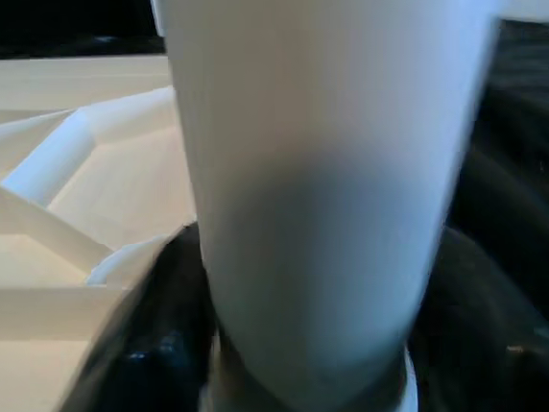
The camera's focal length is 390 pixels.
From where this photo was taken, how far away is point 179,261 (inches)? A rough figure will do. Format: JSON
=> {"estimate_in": 3}
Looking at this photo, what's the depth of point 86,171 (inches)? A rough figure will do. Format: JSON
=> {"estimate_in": 10}
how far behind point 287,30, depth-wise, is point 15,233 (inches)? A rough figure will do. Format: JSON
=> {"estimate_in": 6}
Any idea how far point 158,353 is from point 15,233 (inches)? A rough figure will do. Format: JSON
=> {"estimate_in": 7}
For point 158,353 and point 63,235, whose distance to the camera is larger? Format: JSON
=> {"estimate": "point 63,235"}
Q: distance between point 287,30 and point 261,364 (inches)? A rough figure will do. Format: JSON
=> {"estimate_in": 2}
